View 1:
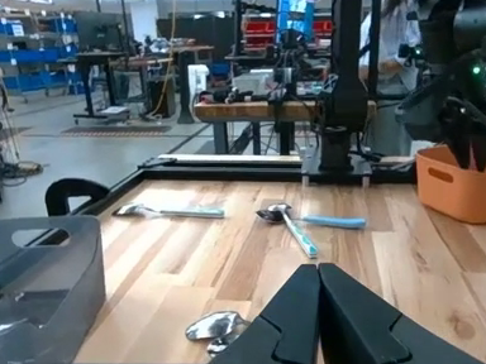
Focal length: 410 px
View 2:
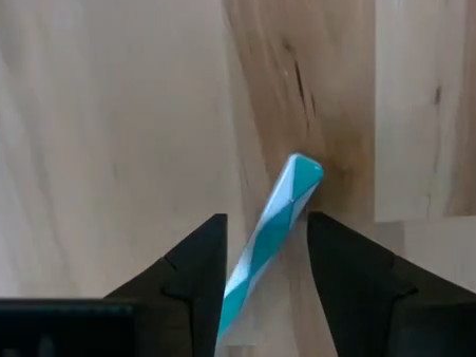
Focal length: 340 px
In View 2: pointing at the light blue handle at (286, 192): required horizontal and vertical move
Translate 0.003 m to the right and 0.016 m up.

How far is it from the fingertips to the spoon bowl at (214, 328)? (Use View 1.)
roughly 0.276 m

